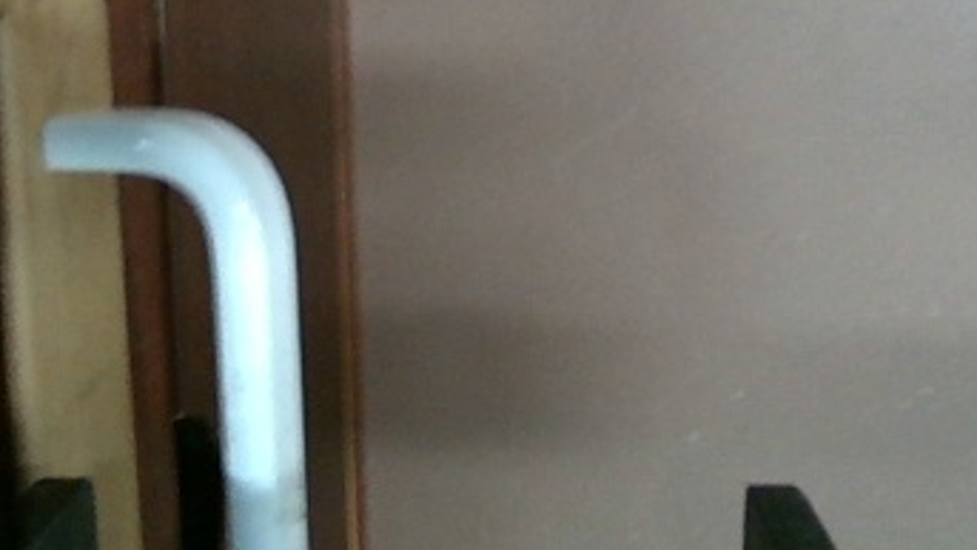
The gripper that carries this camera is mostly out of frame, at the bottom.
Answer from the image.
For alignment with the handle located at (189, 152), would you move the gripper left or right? left
